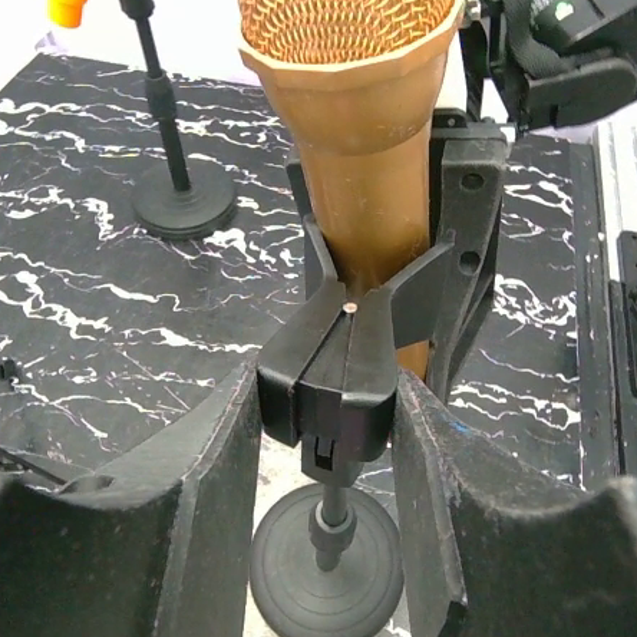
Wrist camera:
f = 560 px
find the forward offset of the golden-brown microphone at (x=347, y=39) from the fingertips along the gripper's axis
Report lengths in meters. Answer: 0.029
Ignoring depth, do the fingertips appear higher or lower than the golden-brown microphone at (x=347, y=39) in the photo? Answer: lower
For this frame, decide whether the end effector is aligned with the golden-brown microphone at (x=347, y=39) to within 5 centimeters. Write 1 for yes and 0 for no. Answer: 0
